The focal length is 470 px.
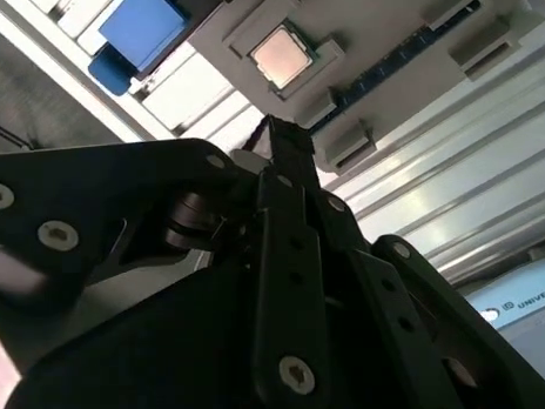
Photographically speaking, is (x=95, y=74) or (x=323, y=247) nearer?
(x=323, y=247)

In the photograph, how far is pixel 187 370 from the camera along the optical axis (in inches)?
2.63

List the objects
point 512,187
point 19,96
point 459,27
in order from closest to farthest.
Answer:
point 459,27, point 512,187, point 19,96

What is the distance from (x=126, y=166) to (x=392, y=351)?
6.2cm

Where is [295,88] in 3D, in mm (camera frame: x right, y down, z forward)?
(16, -81, 322)

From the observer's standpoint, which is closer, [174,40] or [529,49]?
[174,40]

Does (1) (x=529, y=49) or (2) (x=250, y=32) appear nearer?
(2) (x=250, y=32)

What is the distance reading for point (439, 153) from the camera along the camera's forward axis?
37.4 cm

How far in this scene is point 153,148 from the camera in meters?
0.10

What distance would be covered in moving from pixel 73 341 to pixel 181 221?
0.05 metres

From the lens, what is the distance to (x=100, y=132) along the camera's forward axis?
1299 mm

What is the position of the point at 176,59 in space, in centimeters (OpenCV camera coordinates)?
(-6.9, -10.5, 33.0)

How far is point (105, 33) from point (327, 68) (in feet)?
0.61

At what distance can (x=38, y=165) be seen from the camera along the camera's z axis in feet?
0.27

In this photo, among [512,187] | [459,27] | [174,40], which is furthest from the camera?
[512,187]

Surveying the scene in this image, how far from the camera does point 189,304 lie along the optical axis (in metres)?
0.08

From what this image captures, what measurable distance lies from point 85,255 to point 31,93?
4.431 ft

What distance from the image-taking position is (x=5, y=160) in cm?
7.9

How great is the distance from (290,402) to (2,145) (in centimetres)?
150.4

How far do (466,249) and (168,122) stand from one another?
28.9cm

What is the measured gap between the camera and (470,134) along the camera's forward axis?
0.36 metres

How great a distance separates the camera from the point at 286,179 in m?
0.12

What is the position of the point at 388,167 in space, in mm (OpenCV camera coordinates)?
(93, -30, 383)
